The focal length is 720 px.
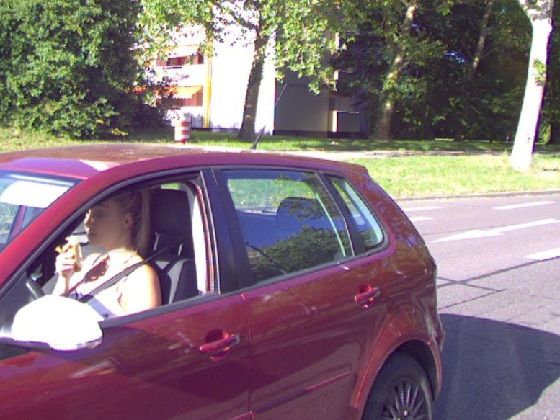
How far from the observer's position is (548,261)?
980cm

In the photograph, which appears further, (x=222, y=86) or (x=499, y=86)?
(x=222, y=86)

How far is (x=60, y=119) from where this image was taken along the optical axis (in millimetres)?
20794

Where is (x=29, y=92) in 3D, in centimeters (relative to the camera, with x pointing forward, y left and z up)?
(2083, 762, 343)

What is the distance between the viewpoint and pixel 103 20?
72.5ft

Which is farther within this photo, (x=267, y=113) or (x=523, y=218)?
(x=267, y=113)

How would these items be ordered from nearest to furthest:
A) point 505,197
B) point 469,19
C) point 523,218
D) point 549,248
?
point 549,248 → point 523,218 → point 505,197 → point 469,19

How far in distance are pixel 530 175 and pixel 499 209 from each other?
6.95 m

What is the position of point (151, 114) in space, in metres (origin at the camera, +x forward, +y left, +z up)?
(26.41, 4.80, 3.43)

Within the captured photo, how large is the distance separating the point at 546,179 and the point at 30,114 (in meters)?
14.9

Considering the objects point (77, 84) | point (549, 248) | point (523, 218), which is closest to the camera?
point (549, 248)

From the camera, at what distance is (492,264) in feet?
30.7

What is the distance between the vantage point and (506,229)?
12744 mm

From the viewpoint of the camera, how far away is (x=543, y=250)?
10577 millimetres

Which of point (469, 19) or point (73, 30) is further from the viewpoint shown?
point (469, 19)

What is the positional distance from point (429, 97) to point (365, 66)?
18.7ft

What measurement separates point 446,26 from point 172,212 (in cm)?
4146

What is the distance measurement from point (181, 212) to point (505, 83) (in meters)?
45.7

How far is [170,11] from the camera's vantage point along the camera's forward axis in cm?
2081

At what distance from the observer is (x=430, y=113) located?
40807 millimetres

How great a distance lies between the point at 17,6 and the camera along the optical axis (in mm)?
20621

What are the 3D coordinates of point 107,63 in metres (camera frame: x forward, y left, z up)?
(22.77, 5.63, 4.63)

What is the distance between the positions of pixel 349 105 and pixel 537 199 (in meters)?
36.6
